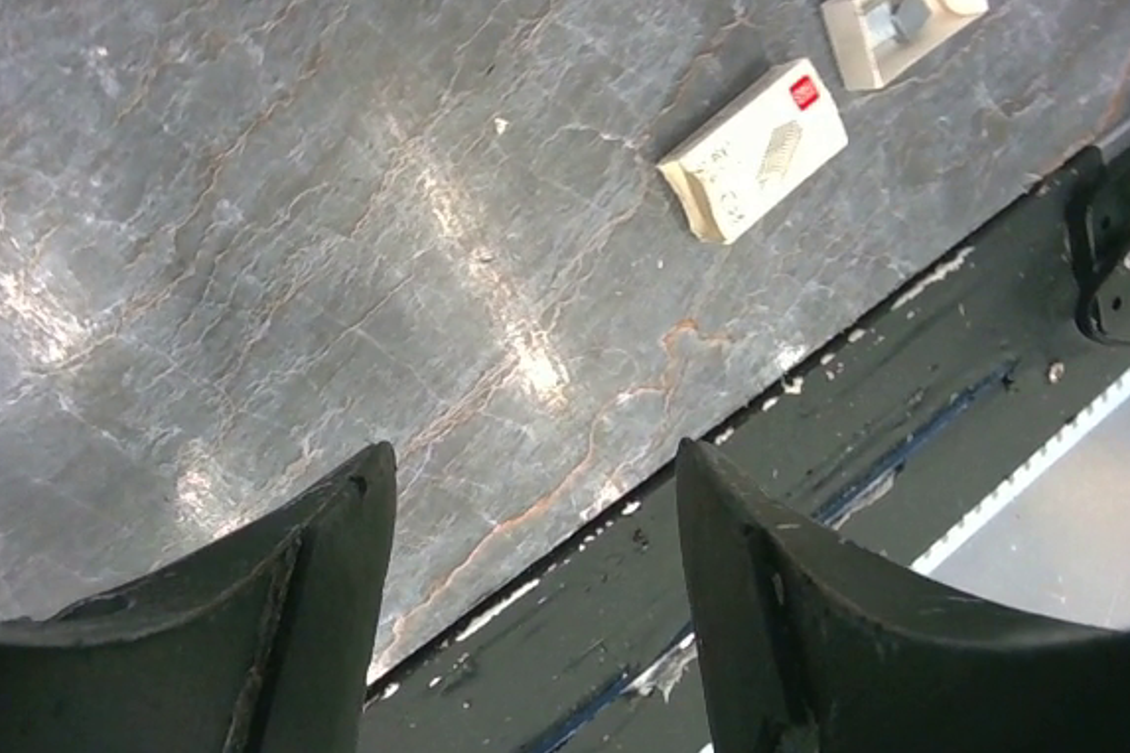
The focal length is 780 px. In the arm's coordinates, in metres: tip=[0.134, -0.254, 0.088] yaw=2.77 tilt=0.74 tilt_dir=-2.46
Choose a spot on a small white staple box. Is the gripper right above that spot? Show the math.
Small white staple box: pixel (754, 154)
Spot straight below the gripper: (421, 375)
Error right in the picture ≈ 0.096 m
Error up in the picture ≈ 0.061 m
Picture right, in the arm's axes = (cos(yaw), sin(yaw)) = (cos(2.77), sin(2.77)) = (-0.932, 0.363)
Picture up, in the arm's axes = (-sin(yaw), cos(yaw)) = (-0.363, -0.932)
Move = error right * picture right + error up * picture up = 0.096 * (-0.932, 0.363) + 0.061 * (-0.363, -0.932) = (-0.112, -0.022) m
Goal = tip + move = (0.134, -0.254) + (-0.112, -0.022) = (0.022, -0.276) m
Length of the move = sqrt((-0.112)^2 + (-0.022)^2) = 0.114 m
Lined up (within 0.02 m)? 0.114 >= 0.02, so no
